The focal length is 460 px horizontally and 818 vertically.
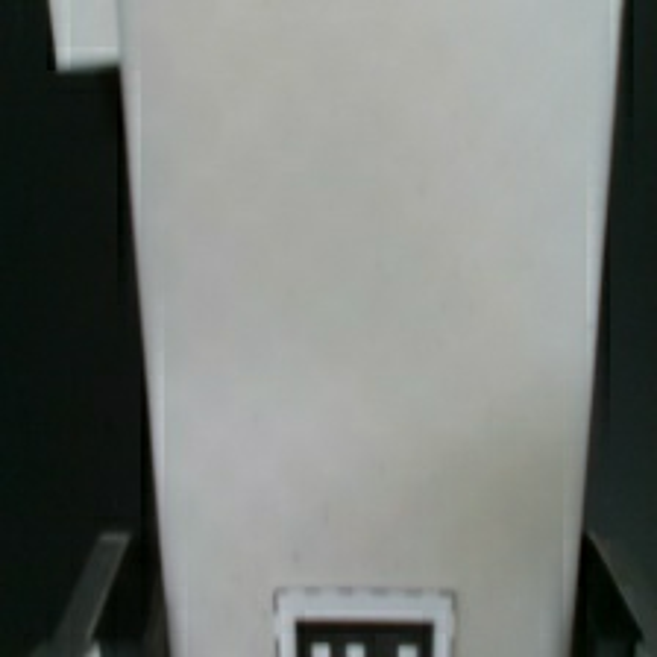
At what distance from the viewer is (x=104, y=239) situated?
0.747 feet

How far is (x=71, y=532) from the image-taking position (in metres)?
0.253

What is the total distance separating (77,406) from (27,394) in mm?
26

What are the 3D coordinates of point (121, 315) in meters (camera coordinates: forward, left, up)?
(0.234, 0.106, 0.002)

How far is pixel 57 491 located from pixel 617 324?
0.296m

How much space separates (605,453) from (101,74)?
0.895 feet

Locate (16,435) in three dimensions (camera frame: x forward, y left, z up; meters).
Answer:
(0.244, 0.167, -0.033)

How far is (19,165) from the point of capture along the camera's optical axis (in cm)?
22.2

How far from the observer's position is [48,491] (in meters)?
0.249

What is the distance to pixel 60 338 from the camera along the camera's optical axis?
0.236 metres

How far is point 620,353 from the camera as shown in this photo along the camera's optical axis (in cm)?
23.8

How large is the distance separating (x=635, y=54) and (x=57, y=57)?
9.97 inches

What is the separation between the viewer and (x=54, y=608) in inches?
10.25

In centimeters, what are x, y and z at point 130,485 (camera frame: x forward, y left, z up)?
(24.8, 10.8, -4.9)

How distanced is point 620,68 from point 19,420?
0.315m

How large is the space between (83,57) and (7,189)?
0.074 meters

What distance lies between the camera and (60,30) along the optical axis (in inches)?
7.22

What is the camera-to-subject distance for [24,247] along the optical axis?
0.229m
